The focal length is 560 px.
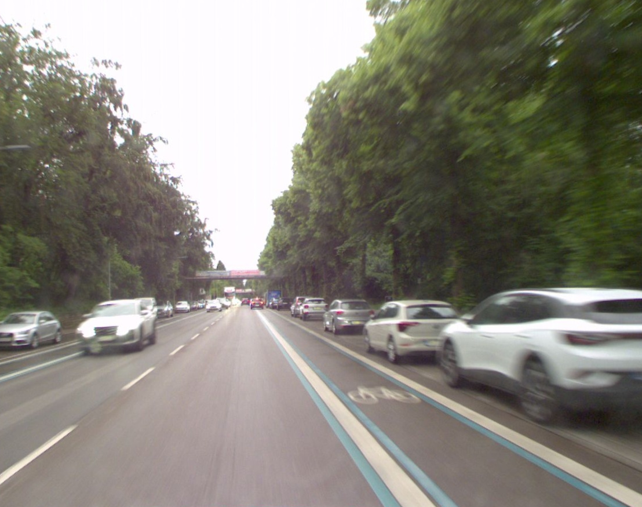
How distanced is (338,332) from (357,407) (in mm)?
15704

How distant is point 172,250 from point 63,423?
56633 millimetres

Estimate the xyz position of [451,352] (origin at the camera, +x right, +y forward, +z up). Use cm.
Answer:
(212, 987, -168)

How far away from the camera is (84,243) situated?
3255 centimetres

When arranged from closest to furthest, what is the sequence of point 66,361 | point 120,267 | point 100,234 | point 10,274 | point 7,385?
point 7,385 < point 66,361 < point 10,274 < point 100,234 < point 120,267

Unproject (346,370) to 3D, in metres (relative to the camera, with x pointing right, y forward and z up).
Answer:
(0.44, 11.42, -2.36)

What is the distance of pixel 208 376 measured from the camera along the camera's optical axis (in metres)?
10.6

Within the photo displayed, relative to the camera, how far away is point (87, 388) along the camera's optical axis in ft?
30.3

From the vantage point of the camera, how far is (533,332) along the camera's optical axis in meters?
7.23

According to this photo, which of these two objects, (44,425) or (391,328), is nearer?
(44,425)

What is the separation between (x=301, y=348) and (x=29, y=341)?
35.1ft

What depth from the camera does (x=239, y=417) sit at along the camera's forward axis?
6993mm

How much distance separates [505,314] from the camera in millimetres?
8125

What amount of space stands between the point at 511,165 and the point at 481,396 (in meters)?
12.7

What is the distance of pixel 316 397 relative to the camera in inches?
332

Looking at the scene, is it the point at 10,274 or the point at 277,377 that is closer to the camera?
the point at 277,377

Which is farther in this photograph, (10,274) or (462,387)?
(10,274)

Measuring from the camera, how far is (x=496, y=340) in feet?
26.6

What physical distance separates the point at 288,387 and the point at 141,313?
398 inches

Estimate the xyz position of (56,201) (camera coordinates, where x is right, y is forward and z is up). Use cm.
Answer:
(-1492, 2995, 289)

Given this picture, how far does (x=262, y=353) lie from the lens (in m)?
15.0

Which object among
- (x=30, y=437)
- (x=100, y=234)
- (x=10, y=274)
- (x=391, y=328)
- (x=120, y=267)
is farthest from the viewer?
(x=120, y=267)

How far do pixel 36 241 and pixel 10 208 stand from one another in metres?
2.16
